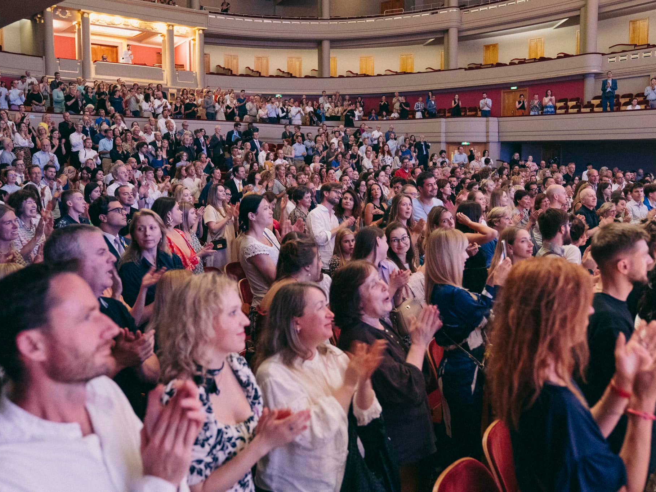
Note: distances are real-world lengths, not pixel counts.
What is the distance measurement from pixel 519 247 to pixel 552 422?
7.84 ft

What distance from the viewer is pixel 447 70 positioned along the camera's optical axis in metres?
22.7

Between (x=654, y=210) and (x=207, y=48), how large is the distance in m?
23.1

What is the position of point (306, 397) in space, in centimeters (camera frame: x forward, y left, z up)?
(202, 7, -53)

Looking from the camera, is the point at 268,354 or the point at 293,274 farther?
the point at 293,274

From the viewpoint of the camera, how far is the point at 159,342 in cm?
195

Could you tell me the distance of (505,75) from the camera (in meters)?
21.5

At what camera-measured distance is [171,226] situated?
4.52 meters

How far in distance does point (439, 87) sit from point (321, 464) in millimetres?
22635

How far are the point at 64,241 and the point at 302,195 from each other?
3.63 m

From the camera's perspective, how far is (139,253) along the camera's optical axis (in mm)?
3469

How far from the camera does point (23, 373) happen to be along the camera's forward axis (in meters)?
1.27

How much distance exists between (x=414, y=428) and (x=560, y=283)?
3.75 feet

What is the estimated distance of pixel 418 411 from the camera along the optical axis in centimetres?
251

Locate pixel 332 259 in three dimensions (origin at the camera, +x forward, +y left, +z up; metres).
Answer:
(4.30, -0.03, -0.10)

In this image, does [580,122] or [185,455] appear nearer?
[185,455]

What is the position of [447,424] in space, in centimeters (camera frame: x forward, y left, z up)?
(299, -62, -92)

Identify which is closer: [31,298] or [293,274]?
[31,298]

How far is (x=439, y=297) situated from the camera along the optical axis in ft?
9.95

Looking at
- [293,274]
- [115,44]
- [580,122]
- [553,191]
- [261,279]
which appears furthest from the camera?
[115,44]

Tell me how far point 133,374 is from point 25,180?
7130 millimetres

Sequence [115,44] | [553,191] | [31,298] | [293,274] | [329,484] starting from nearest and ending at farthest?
1. [31,298]
2. [329,484]
3. [293,274]
4. [553,191]
5. [115,44]

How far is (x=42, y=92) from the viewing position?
14210mm
